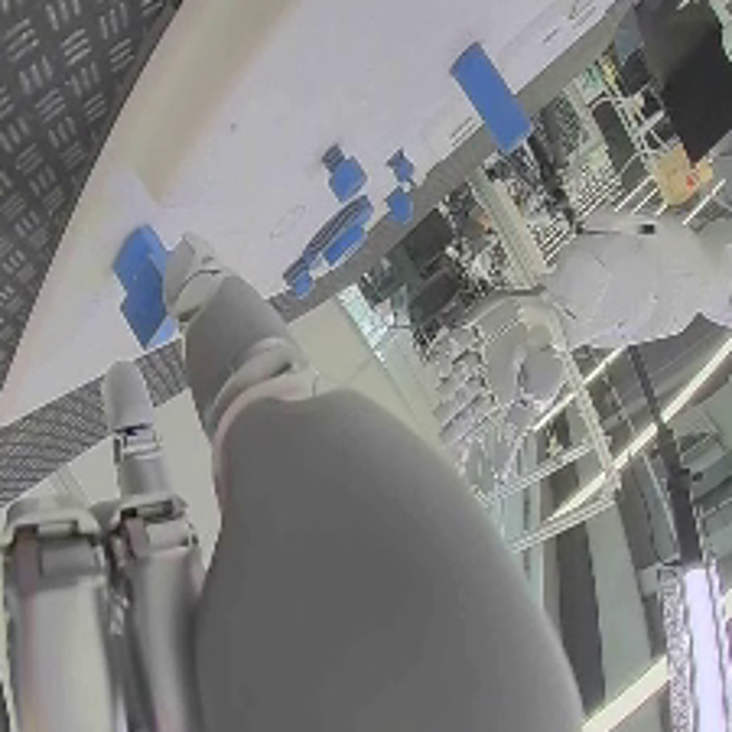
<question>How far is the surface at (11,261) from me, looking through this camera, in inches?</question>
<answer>Roughly 3.7 in.</answer>
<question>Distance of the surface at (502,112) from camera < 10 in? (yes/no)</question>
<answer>yes</answer>
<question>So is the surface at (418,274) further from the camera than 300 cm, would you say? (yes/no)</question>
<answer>no</answer>
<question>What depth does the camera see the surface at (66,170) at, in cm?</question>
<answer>Around 9.0 cm.</answer>
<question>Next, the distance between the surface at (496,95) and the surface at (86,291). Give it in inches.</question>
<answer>Approximately 6.6 in.</answer>
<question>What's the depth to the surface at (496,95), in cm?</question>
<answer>It's 17.0 cm away.</answer>
